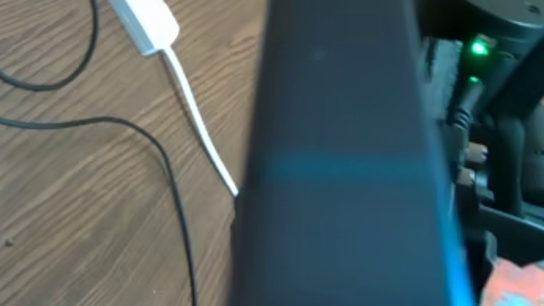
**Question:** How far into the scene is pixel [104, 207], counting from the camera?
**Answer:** 47.5 cm

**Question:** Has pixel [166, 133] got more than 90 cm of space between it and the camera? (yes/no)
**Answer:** No

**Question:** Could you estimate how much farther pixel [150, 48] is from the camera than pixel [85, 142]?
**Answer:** 9.2 cm

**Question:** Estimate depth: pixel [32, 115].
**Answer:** 43.8 cm

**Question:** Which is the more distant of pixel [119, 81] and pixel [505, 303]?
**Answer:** Pixel [505, 303]

